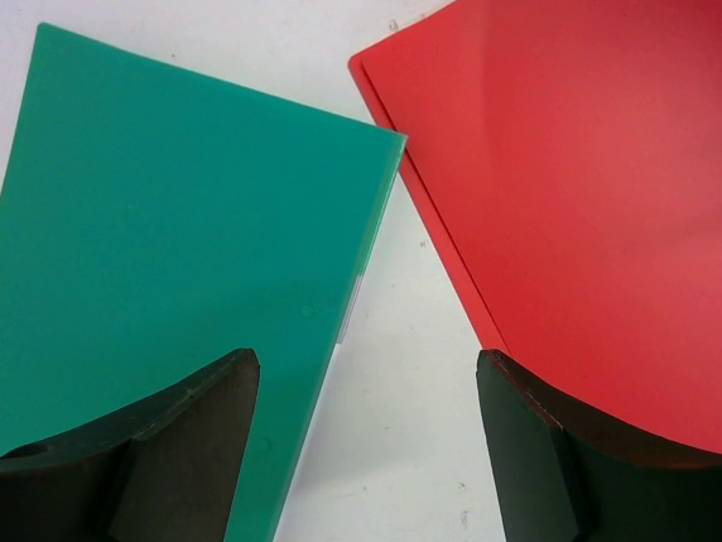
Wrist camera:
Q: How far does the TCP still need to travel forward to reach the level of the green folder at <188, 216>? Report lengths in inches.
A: 6in
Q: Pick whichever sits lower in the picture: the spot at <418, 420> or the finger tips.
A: the spot at <418, 420>
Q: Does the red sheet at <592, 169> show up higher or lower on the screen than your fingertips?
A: higher
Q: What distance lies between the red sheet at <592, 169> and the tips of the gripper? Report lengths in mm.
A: 206mm
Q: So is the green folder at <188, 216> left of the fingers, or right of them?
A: left
